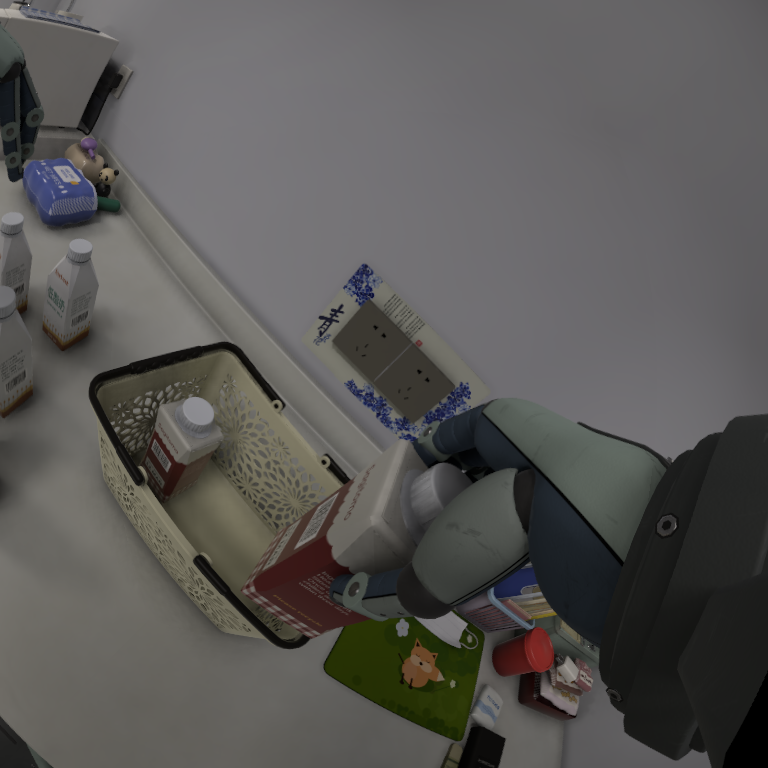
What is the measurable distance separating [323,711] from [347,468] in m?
0.38

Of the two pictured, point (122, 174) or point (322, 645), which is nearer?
point (322, 645)

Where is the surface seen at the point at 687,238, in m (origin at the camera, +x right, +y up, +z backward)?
(0.404, 0.193, -0.308)

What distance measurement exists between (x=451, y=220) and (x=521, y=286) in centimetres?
12.4

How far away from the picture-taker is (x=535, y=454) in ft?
0.25

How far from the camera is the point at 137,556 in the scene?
254mm

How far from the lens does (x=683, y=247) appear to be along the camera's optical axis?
31.5 cm

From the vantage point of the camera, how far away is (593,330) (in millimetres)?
397

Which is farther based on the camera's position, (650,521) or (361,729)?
(361,729)

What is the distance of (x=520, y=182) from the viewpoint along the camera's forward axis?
0.36m

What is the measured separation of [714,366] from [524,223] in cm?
35.4

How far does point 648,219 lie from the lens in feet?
1.06

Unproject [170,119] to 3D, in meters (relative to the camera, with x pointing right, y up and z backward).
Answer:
(-0.432, 0.535, -0.464)

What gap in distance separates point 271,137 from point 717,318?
720 millimetres

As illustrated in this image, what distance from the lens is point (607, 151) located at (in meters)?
0.31

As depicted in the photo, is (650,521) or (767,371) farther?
(767,371)

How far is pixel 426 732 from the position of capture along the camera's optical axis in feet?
0.95

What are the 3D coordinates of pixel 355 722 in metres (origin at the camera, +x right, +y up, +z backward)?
(-0.032, -0.385, -0.261)

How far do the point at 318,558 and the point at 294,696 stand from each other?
297 millimetres

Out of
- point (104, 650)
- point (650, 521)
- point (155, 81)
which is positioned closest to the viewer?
point (650, 521)

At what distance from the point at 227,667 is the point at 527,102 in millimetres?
730

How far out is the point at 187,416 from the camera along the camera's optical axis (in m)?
0.26

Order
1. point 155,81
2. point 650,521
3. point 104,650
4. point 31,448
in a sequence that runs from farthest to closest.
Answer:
point 155,81 → point 31,448 → point 104,650 → point 650,521
